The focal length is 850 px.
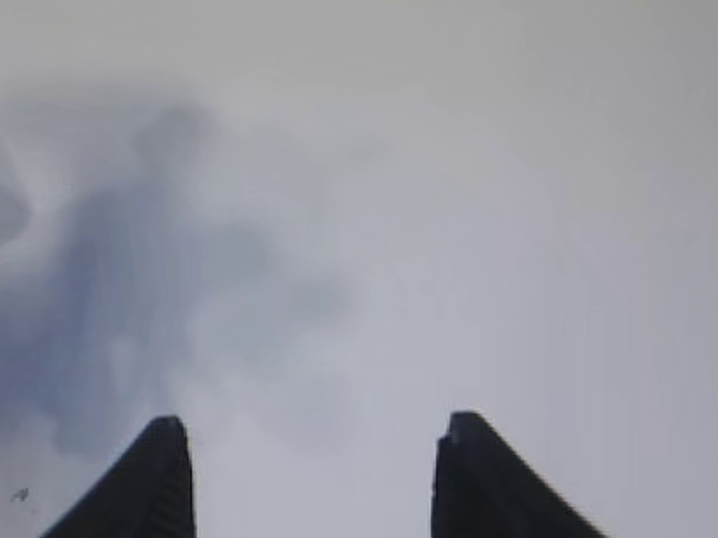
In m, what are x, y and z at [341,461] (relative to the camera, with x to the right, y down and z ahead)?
(-0.008, 0.090, 0.399)

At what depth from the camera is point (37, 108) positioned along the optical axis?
42.5cm

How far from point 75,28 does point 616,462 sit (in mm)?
349

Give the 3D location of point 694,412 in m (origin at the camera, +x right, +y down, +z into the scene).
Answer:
(0.163, 0.070, 0.426)

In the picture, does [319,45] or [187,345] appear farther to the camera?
[319,45]

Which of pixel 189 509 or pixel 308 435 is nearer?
pixel 189 509

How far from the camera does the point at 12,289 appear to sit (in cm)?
40.1

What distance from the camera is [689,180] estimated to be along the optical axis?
45.7cm

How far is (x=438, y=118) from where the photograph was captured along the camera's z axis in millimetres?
449

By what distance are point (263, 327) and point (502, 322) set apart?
118 mm

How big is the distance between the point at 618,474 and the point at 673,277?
0.343 ft

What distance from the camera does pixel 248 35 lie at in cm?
44.9

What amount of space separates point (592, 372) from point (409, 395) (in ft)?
0.301

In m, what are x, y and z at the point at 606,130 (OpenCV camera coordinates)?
(0.131, -0.073, 0.459)

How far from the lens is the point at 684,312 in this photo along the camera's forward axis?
1.437 feet

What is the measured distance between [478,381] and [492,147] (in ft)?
0.403

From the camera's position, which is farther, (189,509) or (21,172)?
(21,172)

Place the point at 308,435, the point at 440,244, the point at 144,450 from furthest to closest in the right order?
1. the point at 440,244
2. the point at 308,435
3. the point at 144,450

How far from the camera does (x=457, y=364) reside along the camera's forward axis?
16.43 inches

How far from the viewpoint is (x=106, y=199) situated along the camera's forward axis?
417 mm

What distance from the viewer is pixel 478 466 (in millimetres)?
101

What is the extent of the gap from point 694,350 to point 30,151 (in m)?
0.346

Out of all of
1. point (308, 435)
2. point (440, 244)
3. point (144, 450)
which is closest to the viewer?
point (144, 450)
